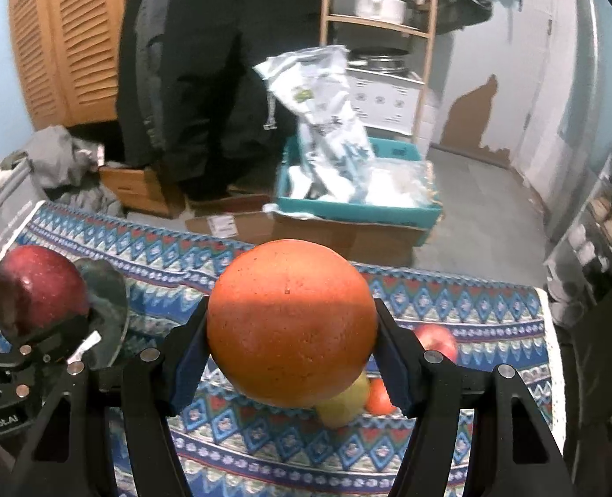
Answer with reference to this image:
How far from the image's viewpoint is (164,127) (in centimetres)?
52.0

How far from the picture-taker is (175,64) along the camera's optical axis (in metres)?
0.41

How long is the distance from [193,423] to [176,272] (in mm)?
219

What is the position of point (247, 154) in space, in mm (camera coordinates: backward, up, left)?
(-648, 238, 148)

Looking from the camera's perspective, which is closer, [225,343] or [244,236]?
[225,343]

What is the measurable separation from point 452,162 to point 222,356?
5.492ft

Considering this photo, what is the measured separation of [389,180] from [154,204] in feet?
2.65

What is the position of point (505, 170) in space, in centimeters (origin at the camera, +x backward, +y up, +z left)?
(-140.9, 50.0, -136.0)

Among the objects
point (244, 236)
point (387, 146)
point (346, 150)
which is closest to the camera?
point (346, 150)

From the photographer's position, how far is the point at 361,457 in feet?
0.77

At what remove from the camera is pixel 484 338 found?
32.2 centimetres

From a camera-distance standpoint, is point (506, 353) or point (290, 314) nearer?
point (290, 314)

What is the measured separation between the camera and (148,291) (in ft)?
1.15

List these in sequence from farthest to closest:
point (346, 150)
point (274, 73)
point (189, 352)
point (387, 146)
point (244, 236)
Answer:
point (244, 236) > point (387, 146) > point (346, 150) > point (274, 73) > point (189, 352)

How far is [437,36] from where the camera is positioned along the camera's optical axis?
665 millimetres

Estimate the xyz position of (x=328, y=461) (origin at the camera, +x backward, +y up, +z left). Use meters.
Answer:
(-0.230, -0.236, -0.028)

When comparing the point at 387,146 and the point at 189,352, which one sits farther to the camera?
the point at 387,146

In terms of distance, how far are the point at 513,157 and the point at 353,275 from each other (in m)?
1.99

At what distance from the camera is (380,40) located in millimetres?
726

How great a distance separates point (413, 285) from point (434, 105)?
34.90 inches

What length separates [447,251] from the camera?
93.9 centimetres

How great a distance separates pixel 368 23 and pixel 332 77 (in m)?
0.22

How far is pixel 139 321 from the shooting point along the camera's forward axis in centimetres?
31.6
